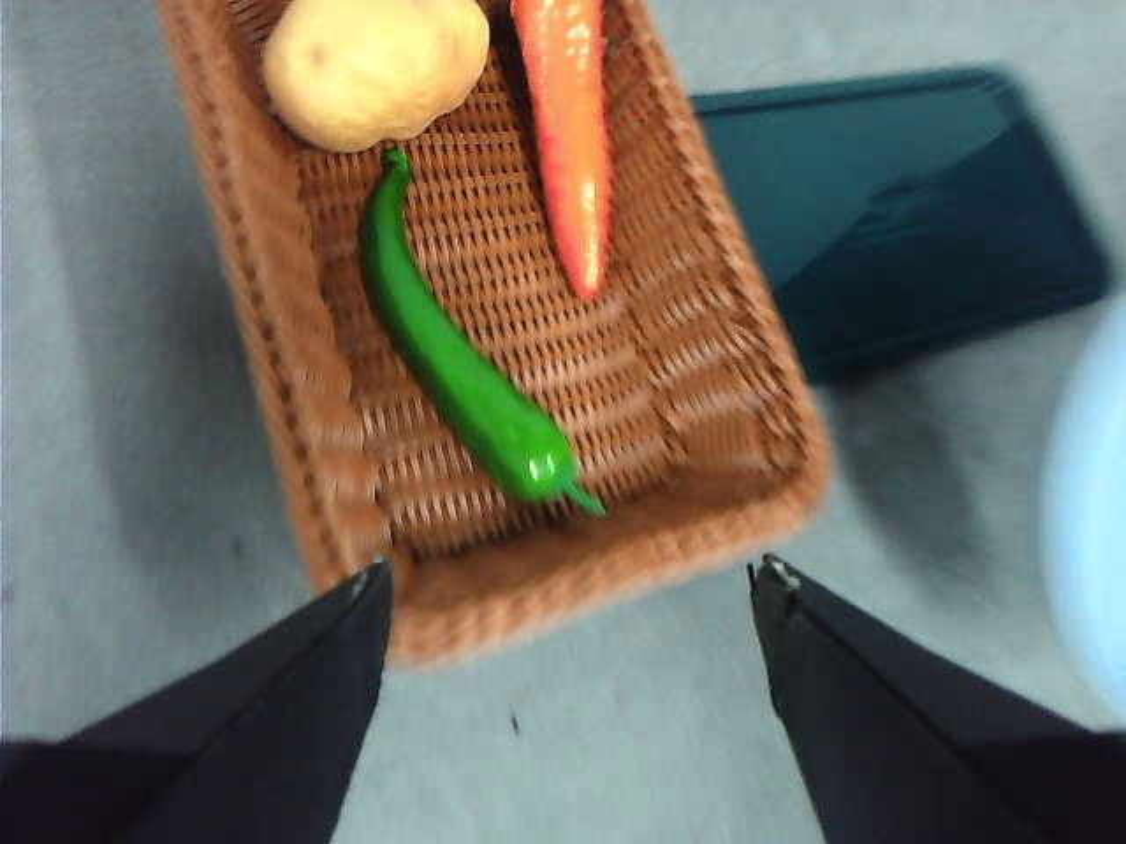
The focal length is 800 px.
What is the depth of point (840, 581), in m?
0.366
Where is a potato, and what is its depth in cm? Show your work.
Location: (375, 62)
Endpoints: (263, 77), (479, 77)
Apparent size = 479 - 263 = 216 px
Actual size ≈ 8.5 cm
Depth = focal length · actual size / apparent size = 800 · 8.5 / 216 = 31.5 cm
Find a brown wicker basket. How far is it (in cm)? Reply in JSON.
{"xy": [266, 266], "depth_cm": 26.6}
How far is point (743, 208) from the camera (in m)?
0.410
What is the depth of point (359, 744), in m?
0.115
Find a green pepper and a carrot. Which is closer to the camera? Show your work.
Green pepper: at (447, 361), depth ≈ 29.9 cm
Carrot: at (565, 122), depth ≈ 33.8 cm
Depths: 29.9 < 33.8
Closer to the camera: green pepper
